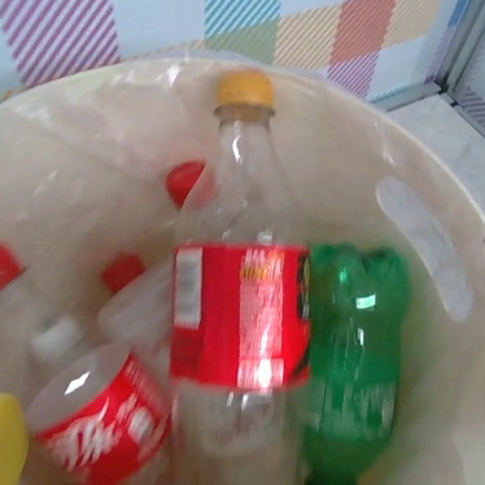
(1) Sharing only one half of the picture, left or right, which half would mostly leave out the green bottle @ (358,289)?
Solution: left
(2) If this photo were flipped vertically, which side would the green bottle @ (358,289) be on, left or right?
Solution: right
